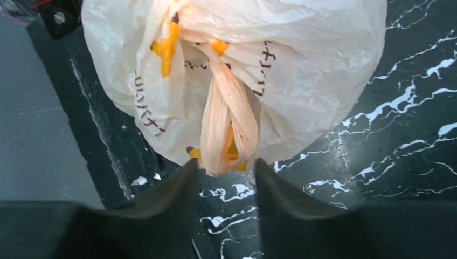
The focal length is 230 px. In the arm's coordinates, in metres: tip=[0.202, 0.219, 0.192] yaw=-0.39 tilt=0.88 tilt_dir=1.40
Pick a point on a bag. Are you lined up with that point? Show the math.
Bag: at (237, 75)
Going straight down, the gripper lands at: (226, 161)
Gap right in the image ≈ 0.009 m
Gap up in the image ≈ 0.051 m
Image right, in the arm's axes = (cos(yaw), sin(yaw)) = (cos(-0.39), sin(-0.39)) = (0.925, -0.380)
Image up, in the arm's axes = (-sin(yaw), cos(yaw)) = (0.380, 0.925)
Move = gap right × image right + gap up × image up = 0.009 × (0.925, -0.380) + 0.051 × (0.380, 0.925) = (0.028, 0.044) m
Goal = tip + move = (0.202, 0.219) + (0.028, 0.044) = (0.230, 0.263) m
Distance to move = √(0.028² + 0.044²) = 0.052 m
Lined up (within 0.02 m)? 0.052 ≥ 0.02, so no
